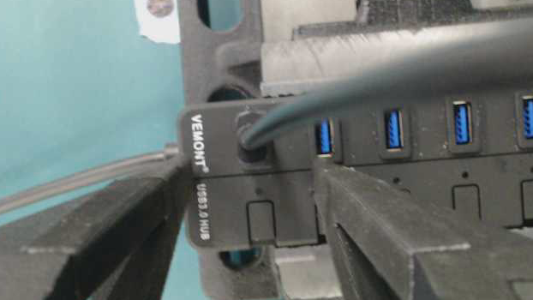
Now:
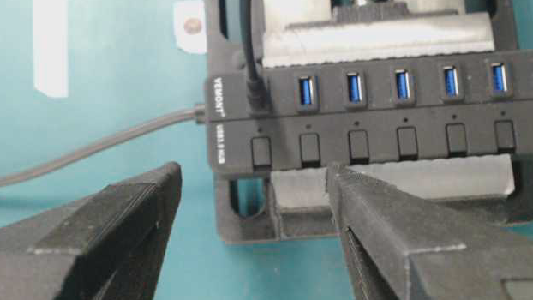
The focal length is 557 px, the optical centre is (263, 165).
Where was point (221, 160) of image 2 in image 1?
[204, 235]
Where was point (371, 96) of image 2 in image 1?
[417, 140]
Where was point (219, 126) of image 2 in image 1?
[201, 186]
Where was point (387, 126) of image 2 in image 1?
[439, 184]
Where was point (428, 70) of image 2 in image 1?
[499, 101]
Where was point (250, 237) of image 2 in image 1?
[245, 294]
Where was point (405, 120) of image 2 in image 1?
[465, 175]
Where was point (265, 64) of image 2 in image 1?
[264, 91]
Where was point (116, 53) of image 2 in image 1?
[56, 44]
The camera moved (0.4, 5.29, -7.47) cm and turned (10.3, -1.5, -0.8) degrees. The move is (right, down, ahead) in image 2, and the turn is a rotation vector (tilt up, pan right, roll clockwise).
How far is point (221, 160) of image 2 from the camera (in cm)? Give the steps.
In image 1: (204, 235)
Lens distortion: small
Corrected for the turn = (204, 235) rotated by (-10.3, 1.5, 0.8) degrees = (215, 339)
Parallax in y = 339 - 160 = 179 px
Pixels from centre = 339 - 165 = 174 px
Depth = (focal length * move down - pixels from centre * move ahead) / parallax = (557 * 5.29 - 174 * (-7.47)) / 179 = (2946.53 - (-1299.78)) / 179 = 4246.31 / 179 = 23.7 cm
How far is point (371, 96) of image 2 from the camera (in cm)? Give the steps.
In image 1: (417, 140)
Lens distortion: small
Corrected for the turn = (417, 140) rotated by (-10.3, 1.5, 0.8) degrees = (434, 243)
Parallax in y = 243 - 96 = 147 px
Pixels from centre = 243 - 165 = 78 px
Depth = (focal length * move down - pixels from centre * move ahead) / parallax = (557 * 5.29 - 78 * (-7.47)) / 147 = (2946.53 - (-582.66)) / 147 = 3529.19 / 147 = 24.0 cm
